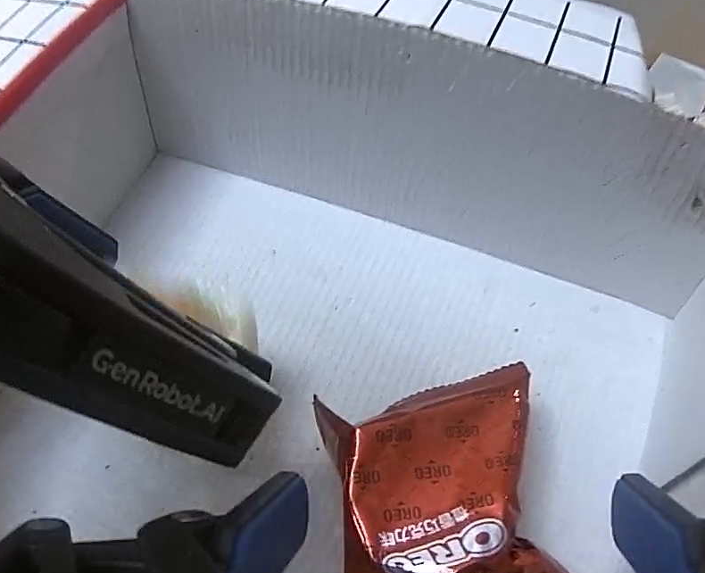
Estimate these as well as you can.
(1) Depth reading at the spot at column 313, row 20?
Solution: 24.7 centimetres
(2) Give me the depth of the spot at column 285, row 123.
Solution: 29.7 centimetres
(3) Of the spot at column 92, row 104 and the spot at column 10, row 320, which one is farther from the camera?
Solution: the spot at column 92, row 104
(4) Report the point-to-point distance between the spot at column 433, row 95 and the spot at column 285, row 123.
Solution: 7.6 centimetres
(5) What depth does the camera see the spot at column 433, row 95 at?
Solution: 25.3 centimetres
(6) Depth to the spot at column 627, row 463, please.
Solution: 25.5 centimetres
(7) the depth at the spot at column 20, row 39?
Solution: 42.4 centimetres
